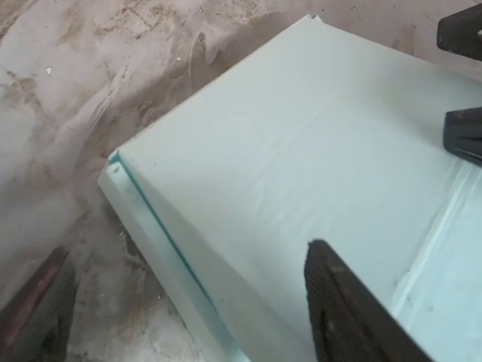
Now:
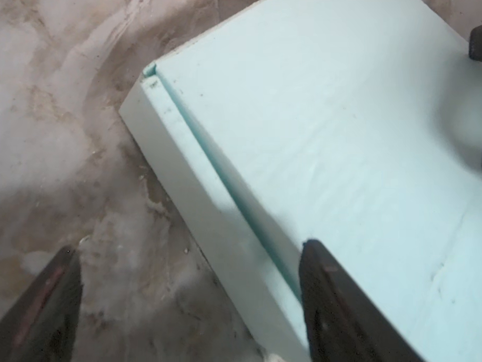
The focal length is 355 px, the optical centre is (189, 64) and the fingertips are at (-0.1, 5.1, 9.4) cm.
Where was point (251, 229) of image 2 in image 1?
[198, 285]
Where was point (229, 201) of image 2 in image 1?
[179, 262]
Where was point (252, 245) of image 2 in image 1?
[201, 297]
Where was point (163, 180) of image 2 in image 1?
[135, 239]
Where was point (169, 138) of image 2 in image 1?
[130, 213]
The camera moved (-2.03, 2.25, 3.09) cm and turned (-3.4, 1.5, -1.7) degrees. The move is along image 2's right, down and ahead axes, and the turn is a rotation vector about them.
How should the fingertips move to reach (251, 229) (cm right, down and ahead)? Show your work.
Same point in image 1: (198, 285)
Lens distortion: small
Without the rotation = (198, 285) rotated by (3.4, -1.5, 1.7) degrees = (183, 257)
Parallax in x = 183 - 251 = -68 px
Pixels from centre = 183 - 189 = -6 px
Depth = (focal length * move right - pixels from centre * move ahead) / parallax = (355 * (-2.03) - (-6) * 3.09) / (-68) = (-720.65 - (-18.54)) / (-68) = -702.11 / (-68) = 10.3 cm
Right of the camera ~ 1.8 cm
Down from the camera ~ 4.5 cm
From the fingertips = (right, down, depth) - fingertips = (1.8, 4.5, 10.3) - (-0.1, 5.1, 9.4) = (1.9, -0.6, 0.9) cm
Between the fingers? maybe
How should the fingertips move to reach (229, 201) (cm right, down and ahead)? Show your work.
Same point in image 1: (179, 262)
Lens distortion: small
Without the rotation = (179, 262) rotated by (3.4, -1.5, 1.7) degrees = (165, 235)
Parallax in x = 165 - 229 = -64 px
Pixels from centre = 165 - 189 = -24 px
Depth = (focal length * move right - pixels from centre * move ahead) / parallax = (355 * (-2.03) - (-24) * 3.09) / (-64) = (-720.65 - (-74.16)) / (-64) = -646.49 / (-64) = 10.1 cm
Right of the camera ~ 1.1 cm
Down from the camera ~ 3.6 cm
From the fingertips = (right, down, depth) - fingertips = (1.1, 3.6, 10.1) - (-0.1, 5.1, 9.4) = (1.2, -1.5, 0.7) cm
Between the fingers? maybe
